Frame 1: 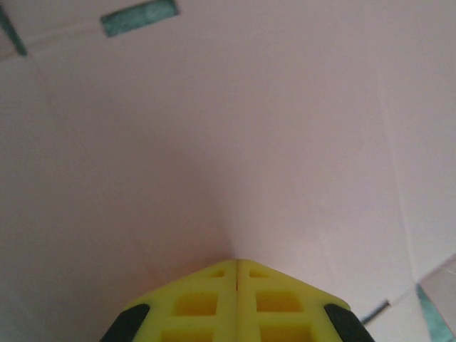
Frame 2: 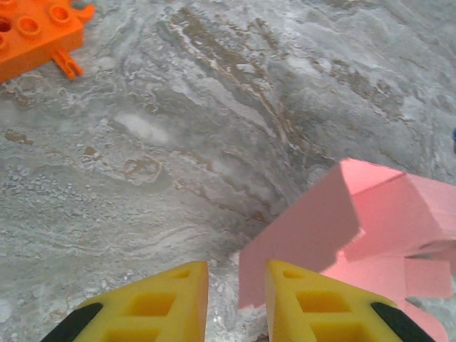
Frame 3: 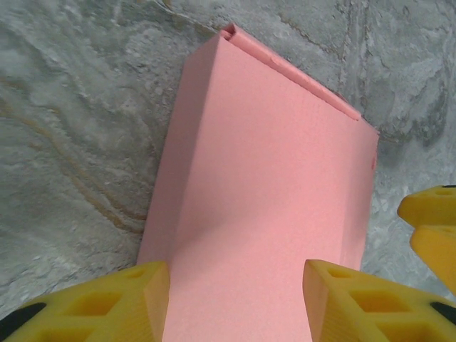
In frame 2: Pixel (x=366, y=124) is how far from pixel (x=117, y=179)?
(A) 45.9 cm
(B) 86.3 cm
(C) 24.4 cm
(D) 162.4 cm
C
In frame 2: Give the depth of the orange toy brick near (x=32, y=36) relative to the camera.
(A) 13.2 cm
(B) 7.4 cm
A
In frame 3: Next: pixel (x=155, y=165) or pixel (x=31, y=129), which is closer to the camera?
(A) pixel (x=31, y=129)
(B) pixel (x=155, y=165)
A
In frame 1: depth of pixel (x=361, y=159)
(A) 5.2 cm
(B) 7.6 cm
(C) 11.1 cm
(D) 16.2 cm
C
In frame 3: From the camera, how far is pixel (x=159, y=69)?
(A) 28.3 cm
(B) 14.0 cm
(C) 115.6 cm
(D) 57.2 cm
B
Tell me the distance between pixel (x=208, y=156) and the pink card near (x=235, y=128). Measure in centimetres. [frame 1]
1.2 cm
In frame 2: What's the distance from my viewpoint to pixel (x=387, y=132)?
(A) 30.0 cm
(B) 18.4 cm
A
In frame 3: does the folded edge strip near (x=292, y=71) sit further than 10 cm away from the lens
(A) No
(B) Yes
B
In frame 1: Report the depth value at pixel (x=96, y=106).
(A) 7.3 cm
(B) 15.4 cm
A
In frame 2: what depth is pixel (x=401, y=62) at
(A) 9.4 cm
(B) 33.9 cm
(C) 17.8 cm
B
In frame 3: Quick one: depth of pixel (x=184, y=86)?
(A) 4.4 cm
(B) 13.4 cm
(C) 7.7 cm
B
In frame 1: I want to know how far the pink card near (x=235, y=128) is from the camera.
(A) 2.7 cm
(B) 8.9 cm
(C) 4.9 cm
B
